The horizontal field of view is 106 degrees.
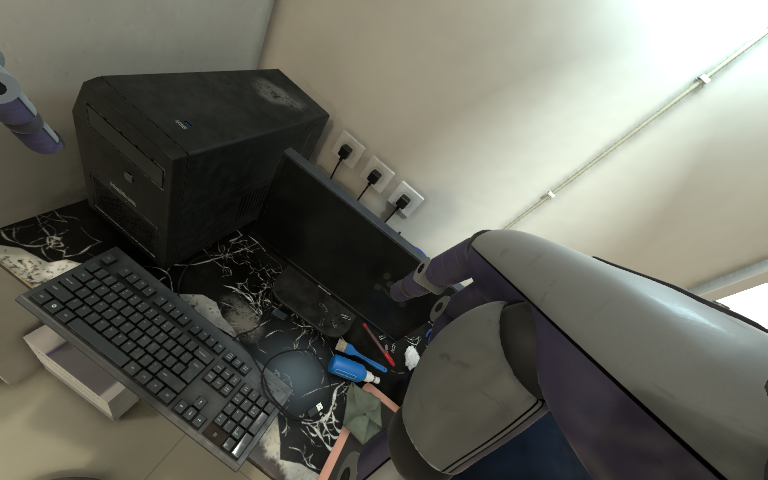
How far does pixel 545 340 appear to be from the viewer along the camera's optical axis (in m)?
0.065

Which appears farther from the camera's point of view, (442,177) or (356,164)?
(356,164)

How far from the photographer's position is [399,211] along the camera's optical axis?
0.893 m

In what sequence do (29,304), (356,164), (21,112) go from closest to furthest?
(21,112), (29,304), (356,164)

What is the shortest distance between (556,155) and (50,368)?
159.3 cm

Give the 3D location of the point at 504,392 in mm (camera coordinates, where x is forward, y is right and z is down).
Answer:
(71, 30, 37)

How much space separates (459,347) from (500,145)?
71.0 cm

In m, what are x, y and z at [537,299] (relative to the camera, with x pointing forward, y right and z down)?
(0.073, 0.039, 0.015)

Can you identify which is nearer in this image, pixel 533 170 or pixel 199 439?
pixel 199 439

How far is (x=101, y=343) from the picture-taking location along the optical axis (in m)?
0.481

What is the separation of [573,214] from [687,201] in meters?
0.201

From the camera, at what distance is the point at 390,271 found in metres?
0.621

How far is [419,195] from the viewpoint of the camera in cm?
83.2

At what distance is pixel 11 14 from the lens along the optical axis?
0.389 m

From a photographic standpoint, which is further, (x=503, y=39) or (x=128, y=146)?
(x=503, y=39)

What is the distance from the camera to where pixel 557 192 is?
0.694 meters

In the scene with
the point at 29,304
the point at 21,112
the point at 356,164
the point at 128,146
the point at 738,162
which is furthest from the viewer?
the point at 356,164

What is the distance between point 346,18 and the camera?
0.680 metres

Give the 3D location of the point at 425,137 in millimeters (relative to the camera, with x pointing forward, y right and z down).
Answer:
(749, 107, -265)

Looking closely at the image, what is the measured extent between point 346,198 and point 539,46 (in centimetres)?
48.5

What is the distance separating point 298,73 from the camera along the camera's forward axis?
2.604 ft

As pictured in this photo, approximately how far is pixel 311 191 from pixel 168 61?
1.364 feet

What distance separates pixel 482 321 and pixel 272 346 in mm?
663
